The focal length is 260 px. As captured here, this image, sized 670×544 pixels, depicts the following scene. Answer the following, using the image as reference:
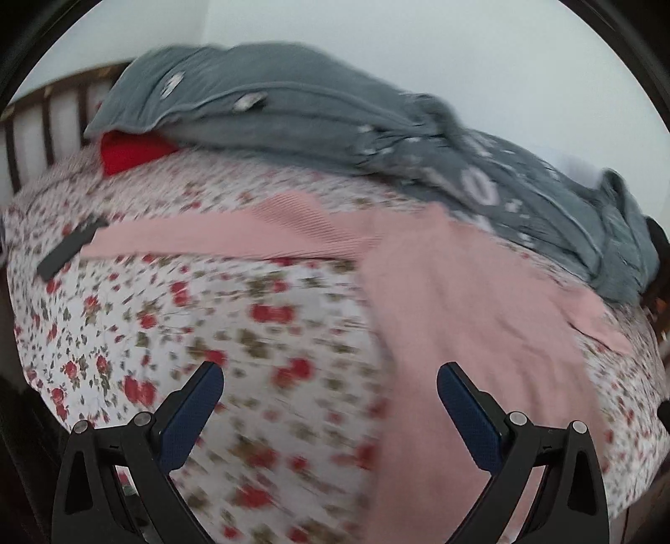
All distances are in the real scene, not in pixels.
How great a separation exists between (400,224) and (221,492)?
1.421ft

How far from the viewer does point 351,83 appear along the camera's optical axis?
0.41 meters

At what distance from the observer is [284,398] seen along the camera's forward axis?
18.1 cm

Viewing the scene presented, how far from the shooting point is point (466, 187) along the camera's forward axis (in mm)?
444

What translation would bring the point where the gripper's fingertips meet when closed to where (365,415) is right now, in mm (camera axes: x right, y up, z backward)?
(27, -61, -51)

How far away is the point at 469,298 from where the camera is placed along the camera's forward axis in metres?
0.30

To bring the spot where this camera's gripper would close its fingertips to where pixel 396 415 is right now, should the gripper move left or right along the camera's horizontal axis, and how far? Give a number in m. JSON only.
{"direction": "right", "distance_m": 0.052}

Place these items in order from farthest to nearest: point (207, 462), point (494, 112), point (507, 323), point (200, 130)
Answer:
1. point (494, 112)
2. point (200, 130)
3. point (507, 323)
4. point (207, 462)

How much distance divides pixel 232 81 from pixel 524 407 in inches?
27.77

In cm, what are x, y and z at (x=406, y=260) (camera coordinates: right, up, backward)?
(10.3, 4.1, -34.0)

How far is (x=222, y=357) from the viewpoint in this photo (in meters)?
0.19

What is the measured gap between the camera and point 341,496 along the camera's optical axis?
144 millimetres

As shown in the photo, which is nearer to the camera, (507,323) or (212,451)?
(212,451)

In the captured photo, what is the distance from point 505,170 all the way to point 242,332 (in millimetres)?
608

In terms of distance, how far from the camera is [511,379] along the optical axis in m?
0.22

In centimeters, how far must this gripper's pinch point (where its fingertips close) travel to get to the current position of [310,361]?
8.0

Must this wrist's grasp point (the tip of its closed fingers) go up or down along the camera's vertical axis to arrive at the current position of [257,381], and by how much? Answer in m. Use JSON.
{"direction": "down", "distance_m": 0.036}

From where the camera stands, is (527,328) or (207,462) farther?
(527,328)

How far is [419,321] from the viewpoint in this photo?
10.22 inches

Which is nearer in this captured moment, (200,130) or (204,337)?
(204,337)

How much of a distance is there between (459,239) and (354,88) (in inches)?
14.94

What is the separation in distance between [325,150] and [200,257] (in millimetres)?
351

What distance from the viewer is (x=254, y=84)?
370 millimetres

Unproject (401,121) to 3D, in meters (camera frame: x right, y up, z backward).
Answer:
(0.149, 0.358, -0.445)

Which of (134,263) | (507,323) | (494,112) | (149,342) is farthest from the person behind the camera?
(494,112)

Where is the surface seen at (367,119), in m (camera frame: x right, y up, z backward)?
(0.073, 0.343, -0.429)

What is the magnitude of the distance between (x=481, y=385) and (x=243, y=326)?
0.23m
